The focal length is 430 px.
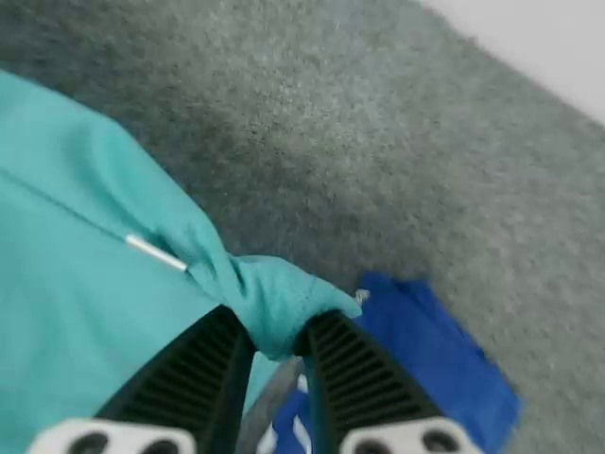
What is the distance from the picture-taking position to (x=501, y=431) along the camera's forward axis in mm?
310

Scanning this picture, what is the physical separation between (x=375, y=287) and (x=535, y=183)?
19.4cm

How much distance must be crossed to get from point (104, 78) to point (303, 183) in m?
0.150

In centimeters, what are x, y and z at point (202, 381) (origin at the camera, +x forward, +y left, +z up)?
(9.1, 2.3, -3.3)

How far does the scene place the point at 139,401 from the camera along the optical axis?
82mm

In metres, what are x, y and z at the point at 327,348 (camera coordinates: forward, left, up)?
(0.105, -0.004, -0.030)

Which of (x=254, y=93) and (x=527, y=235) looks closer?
(x=254, y=93)

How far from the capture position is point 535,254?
373 millimetres

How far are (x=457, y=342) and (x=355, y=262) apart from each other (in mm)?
92

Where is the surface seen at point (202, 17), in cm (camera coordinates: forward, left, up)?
(31.0, 7.9, 15.2)

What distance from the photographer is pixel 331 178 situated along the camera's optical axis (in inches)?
12.66

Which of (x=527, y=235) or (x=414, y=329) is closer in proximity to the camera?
(x=414, y=329)

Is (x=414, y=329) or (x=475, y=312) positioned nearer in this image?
(x=414, y=329)

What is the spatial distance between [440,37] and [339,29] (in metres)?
0.096

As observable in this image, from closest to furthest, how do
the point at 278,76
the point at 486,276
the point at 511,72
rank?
1. the point at 278,76
2. the point at 486,276
3. the point at 511,72

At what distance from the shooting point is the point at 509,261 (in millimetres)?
364

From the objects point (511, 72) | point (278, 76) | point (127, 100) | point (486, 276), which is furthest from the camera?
point (511, 72)

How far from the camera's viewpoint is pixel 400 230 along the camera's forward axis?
1.097 ft

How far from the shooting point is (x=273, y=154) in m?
0.311

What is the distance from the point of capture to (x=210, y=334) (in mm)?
106

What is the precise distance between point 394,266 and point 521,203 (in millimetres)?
139

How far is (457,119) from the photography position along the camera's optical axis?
36.7cm

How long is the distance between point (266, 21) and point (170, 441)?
31.8cm
